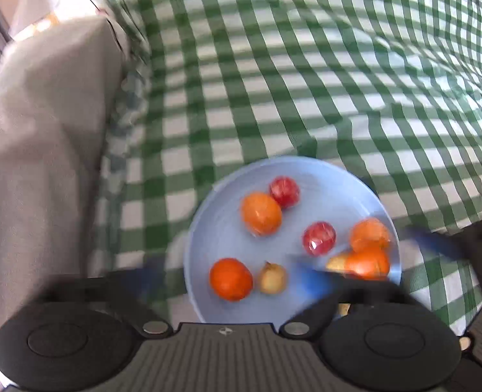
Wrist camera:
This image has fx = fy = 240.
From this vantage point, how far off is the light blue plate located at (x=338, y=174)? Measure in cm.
23.1 cm
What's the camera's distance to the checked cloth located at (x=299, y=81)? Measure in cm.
33.5 cm
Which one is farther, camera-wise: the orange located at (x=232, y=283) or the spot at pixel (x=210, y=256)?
The spot at pixel (x=210, y=256)
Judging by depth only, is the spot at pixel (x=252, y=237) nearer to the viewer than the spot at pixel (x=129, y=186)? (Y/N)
Y
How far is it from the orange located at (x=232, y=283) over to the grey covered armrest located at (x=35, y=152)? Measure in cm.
20.1 cm
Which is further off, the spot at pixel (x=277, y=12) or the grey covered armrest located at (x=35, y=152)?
The spot at pixel (x=277, y=12)
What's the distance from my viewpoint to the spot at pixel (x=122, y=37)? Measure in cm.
28.0 cm
